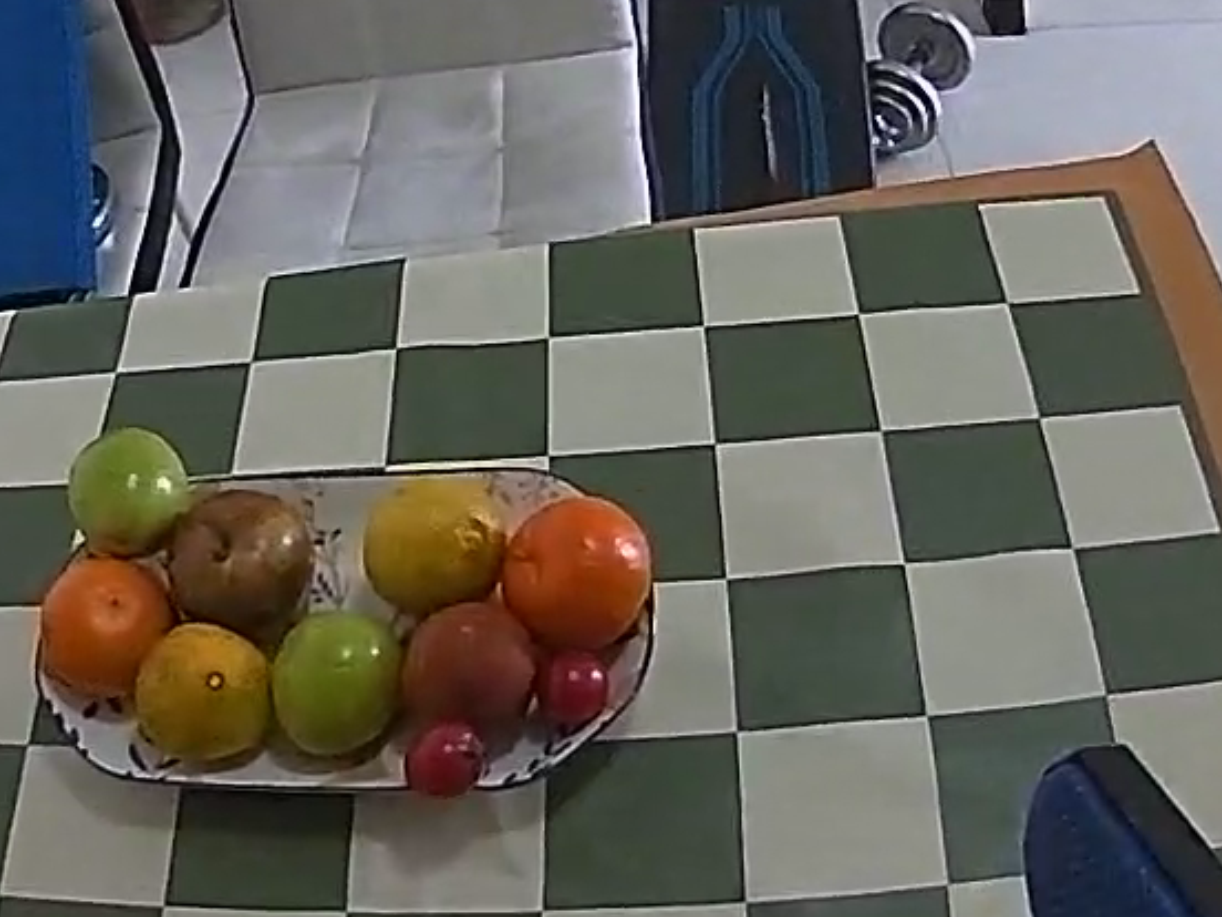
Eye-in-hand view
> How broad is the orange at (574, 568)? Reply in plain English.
For the orange at (574, 568), the width is 6.1cm.
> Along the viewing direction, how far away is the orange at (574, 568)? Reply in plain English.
Seen from the camera, the orange at (574, 568) lies at a depth of 54.4cm.
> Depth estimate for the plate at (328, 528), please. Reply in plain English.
Judging by eye, the plate at (328, 528) is 63.5cm from the camera.
